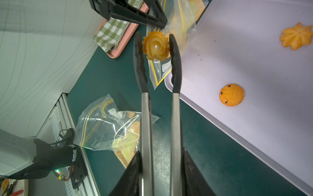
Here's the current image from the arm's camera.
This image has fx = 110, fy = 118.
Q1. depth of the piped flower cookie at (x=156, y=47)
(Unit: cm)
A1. about 11.9 cm

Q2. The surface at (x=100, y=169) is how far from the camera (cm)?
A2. about 34.4 cm

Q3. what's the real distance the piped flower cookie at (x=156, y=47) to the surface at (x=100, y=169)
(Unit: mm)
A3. about 393 mm

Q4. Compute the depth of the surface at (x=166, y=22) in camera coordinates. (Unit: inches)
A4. about 6.8 in

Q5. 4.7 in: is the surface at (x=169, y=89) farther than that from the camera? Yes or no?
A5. yes

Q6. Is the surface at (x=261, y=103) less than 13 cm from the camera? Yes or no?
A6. no

